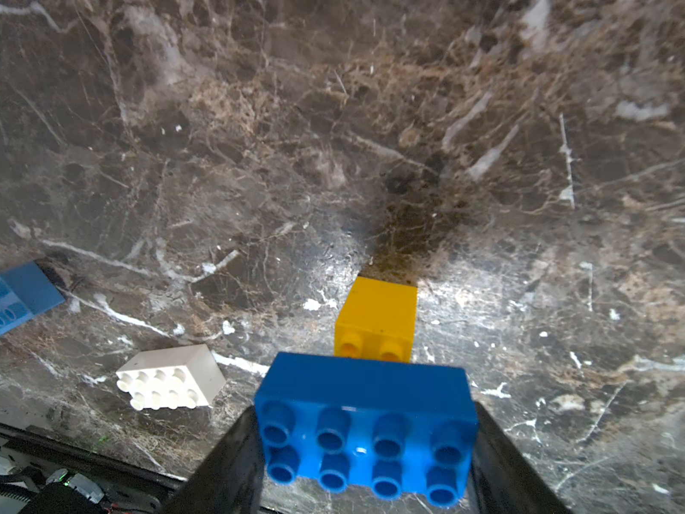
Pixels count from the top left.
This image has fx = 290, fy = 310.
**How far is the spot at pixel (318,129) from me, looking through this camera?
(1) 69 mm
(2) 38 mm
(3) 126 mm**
3

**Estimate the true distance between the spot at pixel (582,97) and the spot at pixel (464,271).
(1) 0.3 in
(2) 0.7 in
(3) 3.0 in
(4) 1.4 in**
3

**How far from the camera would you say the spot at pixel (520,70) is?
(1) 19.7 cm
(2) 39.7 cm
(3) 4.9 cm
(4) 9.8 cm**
4

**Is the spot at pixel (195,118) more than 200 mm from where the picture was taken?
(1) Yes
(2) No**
2

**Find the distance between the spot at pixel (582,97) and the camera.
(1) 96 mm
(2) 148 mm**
1

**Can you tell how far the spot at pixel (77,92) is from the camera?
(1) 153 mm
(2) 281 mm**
1

